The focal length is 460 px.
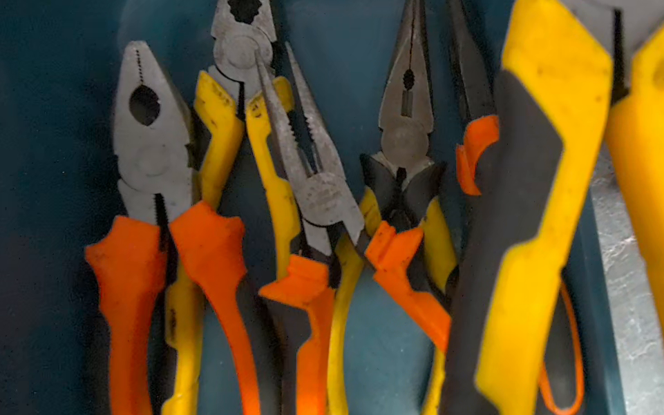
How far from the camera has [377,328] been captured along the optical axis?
19.2cm

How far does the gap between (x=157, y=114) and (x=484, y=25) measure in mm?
123

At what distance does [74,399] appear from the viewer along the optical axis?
17.3cm

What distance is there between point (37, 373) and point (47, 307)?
0.017 m

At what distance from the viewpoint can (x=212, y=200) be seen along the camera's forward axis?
191mm

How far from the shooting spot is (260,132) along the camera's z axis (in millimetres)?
184

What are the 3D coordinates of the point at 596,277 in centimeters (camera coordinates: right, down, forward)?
(7.6, 2.0, 12.1)

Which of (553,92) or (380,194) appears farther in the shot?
(380,194)

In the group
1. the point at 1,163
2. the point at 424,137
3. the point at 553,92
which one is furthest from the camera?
the point at 424,137

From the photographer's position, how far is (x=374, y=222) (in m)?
0.179

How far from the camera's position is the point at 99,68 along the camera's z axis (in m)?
0.197

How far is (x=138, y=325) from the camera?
173 mm

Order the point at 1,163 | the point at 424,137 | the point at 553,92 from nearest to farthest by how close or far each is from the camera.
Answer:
the point at 553,92 → the point at 1,163 → the point at 424,137

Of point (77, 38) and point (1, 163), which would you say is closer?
point (1, 163)

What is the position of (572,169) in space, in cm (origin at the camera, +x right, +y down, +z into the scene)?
(3.3, -0.5, 5.8)

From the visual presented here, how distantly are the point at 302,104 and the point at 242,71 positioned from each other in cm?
2.7

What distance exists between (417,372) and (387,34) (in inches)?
5.16

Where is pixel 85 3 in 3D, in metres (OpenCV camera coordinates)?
(-0.082, -0.068, 0.192)

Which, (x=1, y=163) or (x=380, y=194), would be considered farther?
(x=380, y=194)

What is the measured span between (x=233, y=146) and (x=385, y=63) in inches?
2.62

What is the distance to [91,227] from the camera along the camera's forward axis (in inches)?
7.40

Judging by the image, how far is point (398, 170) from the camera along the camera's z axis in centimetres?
18.3

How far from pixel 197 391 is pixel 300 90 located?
0.113 m
